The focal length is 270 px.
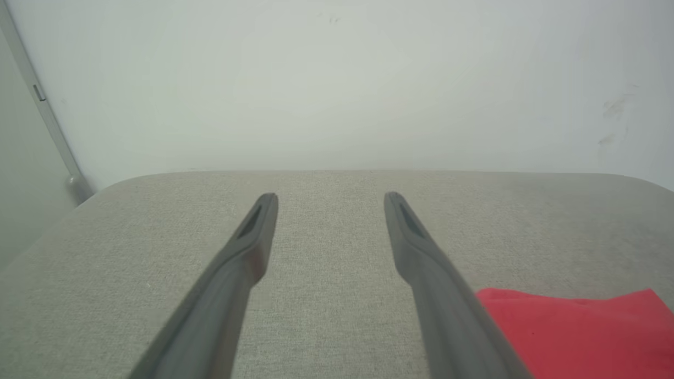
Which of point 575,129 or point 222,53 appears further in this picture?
point 575,129

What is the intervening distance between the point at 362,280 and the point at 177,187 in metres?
0.34

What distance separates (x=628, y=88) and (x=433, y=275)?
93.1 cm

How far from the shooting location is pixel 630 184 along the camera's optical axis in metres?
0.47

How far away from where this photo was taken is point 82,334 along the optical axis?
0.22 metres

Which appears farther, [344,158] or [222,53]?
[344,158]

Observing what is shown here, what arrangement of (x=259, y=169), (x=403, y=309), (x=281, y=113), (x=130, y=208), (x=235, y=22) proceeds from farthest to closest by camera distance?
(x=259, y=169)
(x=281, y=113)
(x=235, y=22)
(x=130, y=208)
(x=403, y=309)

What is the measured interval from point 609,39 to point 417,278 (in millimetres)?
854

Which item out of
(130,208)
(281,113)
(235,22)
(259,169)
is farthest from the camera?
(259,169)

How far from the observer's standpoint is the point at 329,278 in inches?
10.98

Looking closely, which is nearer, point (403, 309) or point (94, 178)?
point (403, 309)

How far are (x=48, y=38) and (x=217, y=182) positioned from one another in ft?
1.73

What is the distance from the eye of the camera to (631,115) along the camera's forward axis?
65.5 cm

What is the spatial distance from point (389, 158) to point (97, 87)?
708 mm

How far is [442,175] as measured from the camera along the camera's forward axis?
0.49 meters

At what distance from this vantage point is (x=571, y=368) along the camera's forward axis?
200mm

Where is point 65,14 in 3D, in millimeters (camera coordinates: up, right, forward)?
(359, -559, 516)

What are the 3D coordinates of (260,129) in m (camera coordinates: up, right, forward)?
(0.146, -0.185, 0.654)

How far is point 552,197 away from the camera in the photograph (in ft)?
1.39

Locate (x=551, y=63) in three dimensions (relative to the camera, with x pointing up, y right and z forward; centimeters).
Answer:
(28.9, 49.2, 58.8)

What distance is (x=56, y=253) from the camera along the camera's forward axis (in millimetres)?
305

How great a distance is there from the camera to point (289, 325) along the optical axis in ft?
0.78

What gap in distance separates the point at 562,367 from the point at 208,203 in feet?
1.40
